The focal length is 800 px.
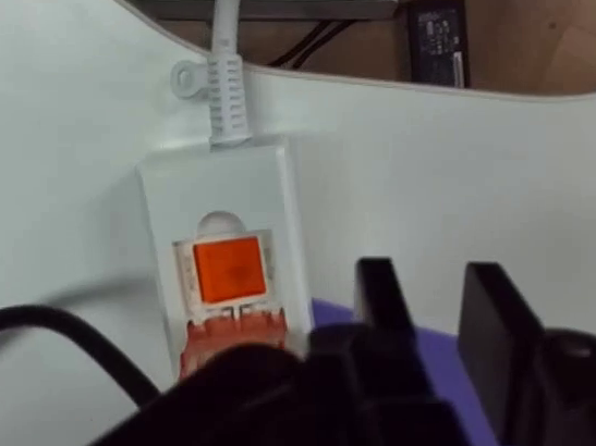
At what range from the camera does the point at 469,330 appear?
0.554ft

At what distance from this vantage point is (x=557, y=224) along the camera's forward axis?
0.30 m

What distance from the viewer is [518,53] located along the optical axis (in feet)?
3.35

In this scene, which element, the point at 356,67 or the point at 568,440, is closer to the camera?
the point at 568,440

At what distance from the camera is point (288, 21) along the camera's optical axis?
100.7cm

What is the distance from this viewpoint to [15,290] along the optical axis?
301 mm

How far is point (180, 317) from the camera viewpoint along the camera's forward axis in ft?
0.86

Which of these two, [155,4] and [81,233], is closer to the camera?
[81,233]

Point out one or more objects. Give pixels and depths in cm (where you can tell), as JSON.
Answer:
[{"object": "extension cord", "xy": [219, 186]}, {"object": "power button", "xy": [230, 270], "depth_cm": 26.2}]

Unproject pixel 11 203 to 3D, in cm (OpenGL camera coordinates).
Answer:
(-10.6, 0.7, -29.4)

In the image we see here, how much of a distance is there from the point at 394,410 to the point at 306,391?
0.075 feet

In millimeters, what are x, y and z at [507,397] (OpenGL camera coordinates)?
(37, -31, -141)

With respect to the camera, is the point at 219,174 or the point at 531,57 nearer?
the point at 219,174

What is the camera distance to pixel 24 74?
284 millimetres

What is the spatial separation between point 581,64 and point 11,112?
0.89m

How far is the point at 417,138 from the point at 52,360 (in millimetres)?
162

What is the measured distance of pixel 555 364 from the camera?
0.12 m

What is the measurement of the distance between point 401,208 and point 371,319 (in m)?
0.16
